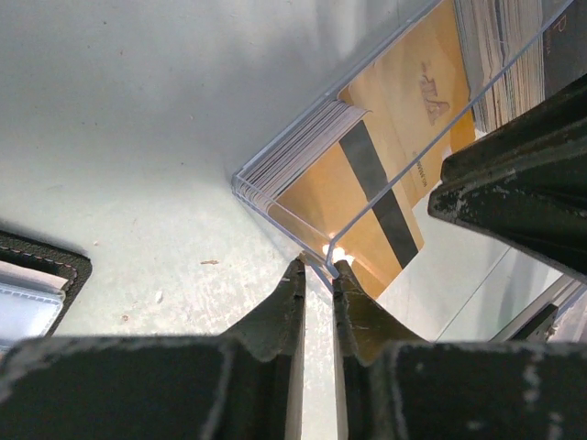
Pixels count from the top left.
What depth would a depth sensor at the camera report for the point at 348,100? Roughly is fine.
=> 165 millimeters
What depth would a depth sensor at the camera report for the point at 299,228? Roughly is fine.
=> 140 millimeters
What depth would a depth sensor at the camera report for the point at 268,59? Roughly is fine.
=> 143 millimeters
What depth would a depth sensor at the camera report for the point at 318,175? Roughly is fine.
=> 140 millimeters
What depth would a depth sensor at the camera report for the point at 239,362? Roughly is fine.
=> 40 millimeters
What depth would a depth sensor at the camera report for the point at 1,278? Roughly is fine.
=> 117 millimeters
Distance of the point at 264,139 from the lens? Roughly is fine.
=> 155 millimeters
